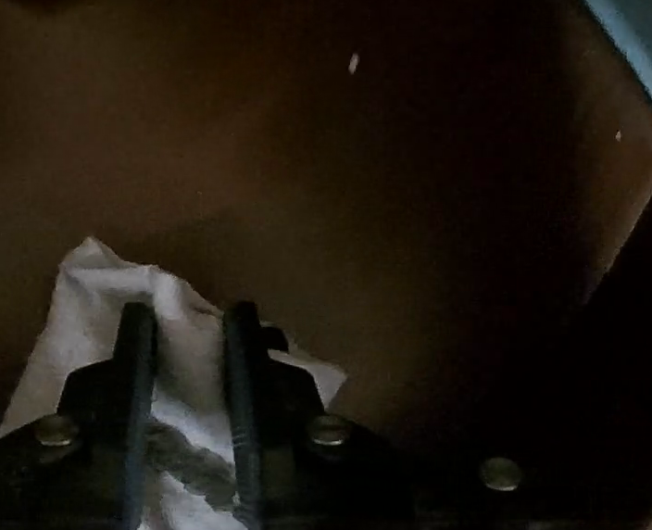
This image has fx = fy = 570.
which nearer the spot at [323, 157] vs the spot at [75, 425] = the spot at [75, 425]
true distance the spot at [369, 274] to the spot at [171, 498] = 3 inches
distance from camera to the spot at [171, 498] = 5 inches
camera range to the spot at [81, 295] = 5 inches
